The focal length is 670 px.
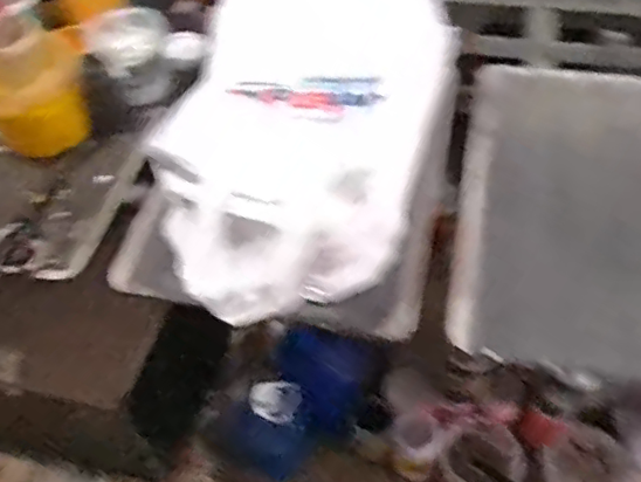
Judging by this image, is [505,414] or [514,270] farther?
[505,414]

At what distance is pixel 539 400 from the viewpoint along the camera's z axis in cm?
142.4

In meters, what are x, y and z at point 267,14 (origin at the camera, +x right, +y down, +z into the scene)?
(-0.085, -0.363, 1.066)

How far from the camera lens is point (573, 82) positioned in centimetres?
109.5

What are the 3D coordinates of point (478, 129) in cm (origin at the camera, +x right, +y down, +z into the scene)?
(24.7, -17.5, 105.1)

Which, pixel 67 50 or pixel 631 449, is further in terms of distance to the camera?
pixel 631 449

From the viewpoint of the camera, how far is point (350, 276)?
86.3 cm

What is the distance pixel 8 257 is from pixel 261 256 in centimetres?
39.7

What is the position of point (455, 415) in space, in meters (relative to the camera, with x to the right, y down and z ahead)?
(0.291, 0.376, 1.471)

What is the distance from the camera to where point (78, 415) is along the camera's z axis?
1.493m

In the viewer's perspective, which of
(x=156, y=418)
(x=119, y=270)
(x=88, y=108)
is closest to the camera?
(x=119, y=270)

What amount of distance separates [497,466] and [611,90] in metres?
0.805

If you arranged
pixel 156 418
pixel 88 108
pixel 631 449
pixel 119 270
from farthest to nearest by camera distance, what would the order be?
pixel 156 418 > pixel 631 449 > pixel 88 108 > pixel 119 270

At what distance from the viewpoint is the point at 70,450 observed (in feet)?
4.943

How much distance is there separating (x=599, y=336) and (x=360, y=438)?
0.708 metres

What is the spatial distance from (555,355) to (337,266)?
13.48 inches

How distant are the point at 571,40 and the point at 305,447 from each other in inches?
39.81

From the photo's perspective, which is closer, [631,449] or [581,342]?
[581,342]

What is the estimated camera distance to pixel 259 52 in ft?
3.595

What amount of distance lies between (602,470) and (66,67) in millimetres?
1268

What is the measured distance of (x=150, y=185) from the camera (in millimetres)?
997

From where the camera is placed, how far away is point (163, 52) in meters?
1.085

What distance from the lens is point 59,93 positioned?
0.955m
